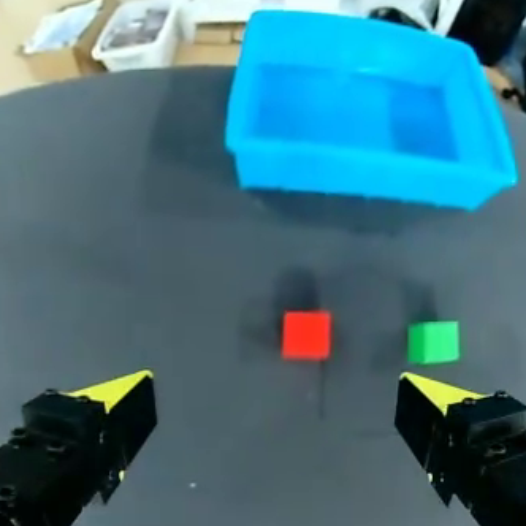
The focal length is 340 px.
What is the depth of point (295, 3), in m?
1.084
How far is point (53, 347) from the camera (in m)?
0.230
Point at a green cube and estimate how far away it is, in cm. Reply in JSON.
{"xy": [434, 339], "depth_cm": 21.9}
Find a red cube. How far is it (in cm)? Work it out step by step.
Pixel: (308, 333)
Opposite edges: (282, 335), (331, 335)
Span in the image = 331 − 282 = 49 px
Real span ≈ 3.3 cm
Distance from the camera = focal length × real span / span in the image = 340 × 3.3 / 49 = 22.9 cm
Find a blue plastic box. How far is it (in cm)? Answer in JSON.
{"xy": [357, 170], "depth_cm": 23.4}
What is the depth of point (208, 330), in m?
0.245
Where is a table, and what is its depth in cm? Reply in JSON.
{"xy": [73, 232], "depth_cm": 26.3}
